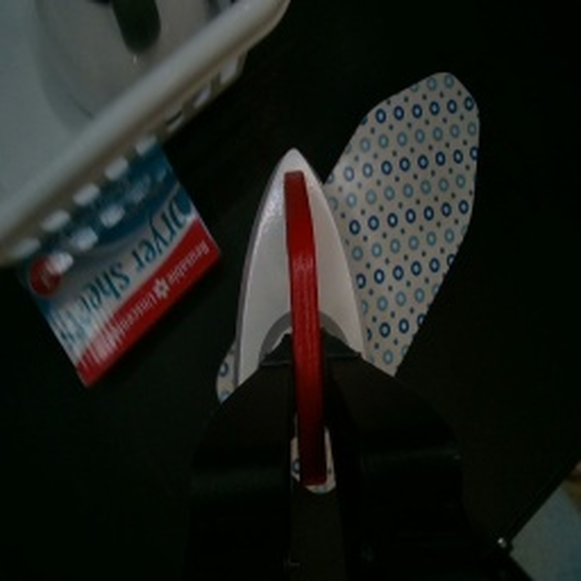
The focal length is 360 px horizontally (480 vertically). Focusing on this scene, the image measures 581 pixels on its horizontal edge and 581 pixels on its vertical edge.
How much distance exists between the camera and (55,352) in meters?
0.212

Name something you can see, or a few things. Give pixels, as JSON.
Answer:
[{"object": "white iron", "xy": [302, 255]}]
